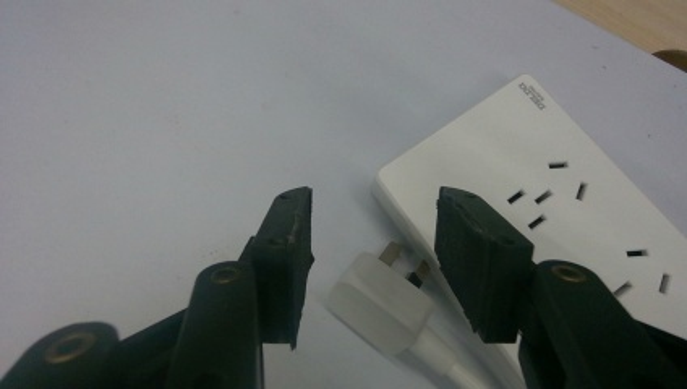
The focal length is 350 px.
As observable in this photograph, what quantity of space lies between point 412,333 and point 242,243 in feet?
0.294

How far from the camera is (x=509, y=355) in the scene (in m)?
0.109

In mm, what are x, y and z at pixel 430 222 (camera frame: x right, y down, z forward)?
(35, 12, 143)

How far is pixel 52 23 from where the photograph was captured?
21.0cm

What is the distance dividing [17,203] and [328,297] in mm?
168

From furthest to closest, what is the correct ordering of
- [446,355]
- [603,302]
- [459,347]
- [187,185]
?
[187,185] > [459,347] > [446,355] > [603,302]

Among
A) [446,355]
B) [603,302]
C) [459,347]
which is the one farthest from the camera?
[459,347]

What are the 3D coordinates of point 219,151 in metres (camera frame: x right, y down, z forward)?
(-0.064, -0.022, 0.183)

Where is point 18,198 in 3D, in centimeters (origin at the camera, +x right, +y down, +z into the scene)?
(-16.8, 0.2, 18.1)

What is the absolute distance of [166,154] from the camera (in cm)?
18.4

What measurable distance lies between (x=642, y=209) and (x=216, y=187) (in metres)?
0.188

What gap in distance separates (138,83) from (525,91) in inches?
7.89

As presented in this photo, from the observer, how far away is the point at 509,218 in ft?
0.466

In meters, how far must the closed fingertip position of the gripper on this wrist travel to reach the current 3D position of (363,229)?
0.057

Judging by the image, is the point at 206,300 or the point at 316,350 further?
the point at 316,350

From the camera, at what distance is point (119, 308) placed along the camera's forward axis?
16.4 cm

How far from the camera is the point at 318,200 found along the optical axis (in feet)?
0.569

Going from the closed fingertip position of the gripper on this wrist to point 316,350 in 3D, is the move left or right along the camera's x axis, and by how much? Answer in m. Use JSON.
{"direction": "left", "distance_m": 0.020}

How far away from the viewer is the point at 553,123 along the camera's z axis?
0.497 ft

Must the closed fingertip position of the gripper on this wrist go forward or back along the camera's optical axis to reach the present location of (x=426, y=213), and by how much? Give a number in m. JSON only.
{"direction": "forward", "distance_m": 0.032}

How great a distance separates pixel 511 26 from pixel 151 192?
0.211m

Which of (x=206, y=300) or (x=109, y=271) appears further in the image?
(x=109, y=271)

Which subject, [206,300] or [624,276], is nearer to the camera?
[206,300]

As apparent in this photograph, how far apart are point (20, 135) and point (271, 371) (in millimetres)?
186

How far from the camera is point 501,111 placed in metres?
0.154

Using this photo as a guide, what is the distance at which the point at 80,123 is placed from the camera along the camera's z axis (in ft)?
0.627

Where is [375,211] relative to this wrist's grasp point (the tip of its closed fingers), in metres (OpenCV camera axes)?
(0.007, 0.002, 0.058)
